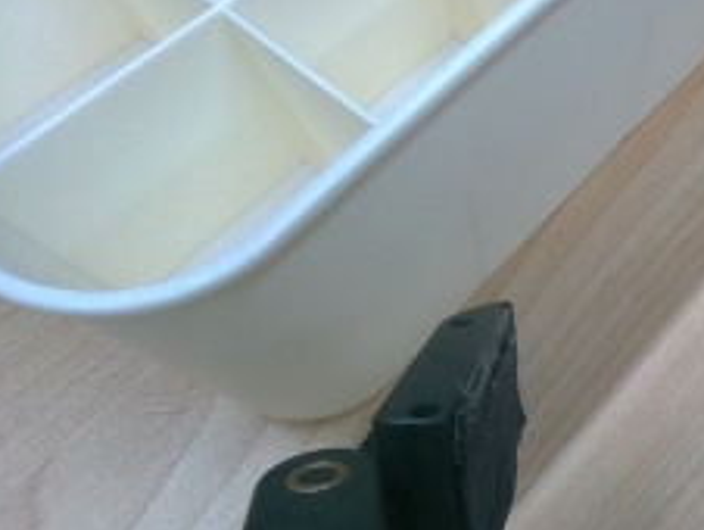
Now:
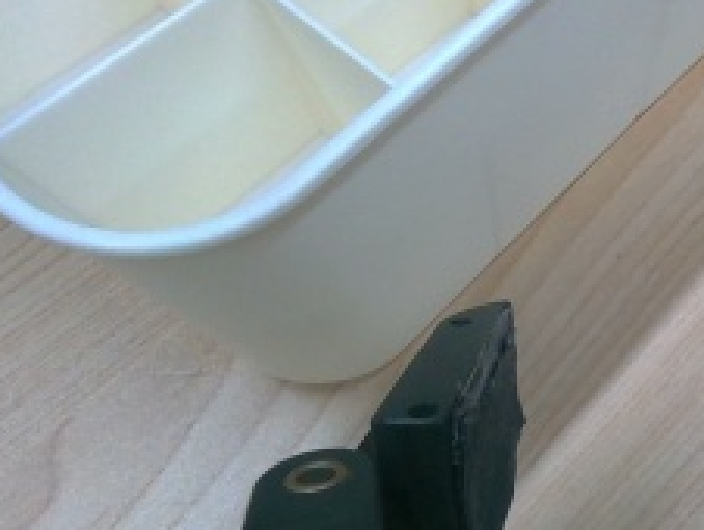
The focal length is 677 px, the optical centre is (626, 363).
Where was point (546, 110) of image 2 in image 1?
[528, 142]
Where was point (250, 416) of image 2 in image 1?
[234, 452]
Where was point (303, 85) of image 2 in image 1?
[283, 116]
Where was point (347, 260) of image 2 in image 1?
[324, 305]
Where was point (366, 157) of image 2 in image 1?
[339, 205]
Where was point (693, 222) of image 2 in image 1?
[681, 245]
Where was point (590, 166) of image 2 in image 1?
[576, 190]
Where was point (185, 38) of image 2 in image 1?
[160, 75]
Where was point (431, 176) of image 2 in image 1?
[409, 216]
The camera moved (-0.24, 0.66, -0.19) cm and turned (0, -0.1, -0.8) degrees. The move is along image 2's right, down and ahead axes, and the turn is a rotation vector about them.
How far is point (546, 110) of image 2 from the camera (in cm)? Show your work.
In image 1: (528, 142)
Lens distortion: small
Corrected for the turn = (528, 142) rotated by (0, 0.1, 0.8) degrees = (532, 141)
Shift in y = 141 - 110 = 31 px
Pixels from centre = 141 - 363 = -222 px
Depth = (focal length * move down - pixels from centre * move ahead) / shift = (677 * 0.66 - (-222) * (-0.19)) / 31 = (446.82 - 42.18) / 31 = 404.64 / 31 = 13.1 cm
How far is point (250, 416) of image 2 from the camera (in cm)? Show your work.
In image 1: (234, 452)
Lens distortion: small
Corrected for the turn = (234, 452) rotated by (0, 0.1, 0.8) degrees = (234, 446)
Shift in y = 446 - 416 = 30 px
Pixels from centre = 446 - 363 = 83 px
Depth = (focal length * move down - pixels from centre * move ahead) / shift = (677 * 0.66 - 83 * (-0.19)) / 30 = (446.82 - (-15.77)) / 30 = 462.59 / 30 = 15.4 cm
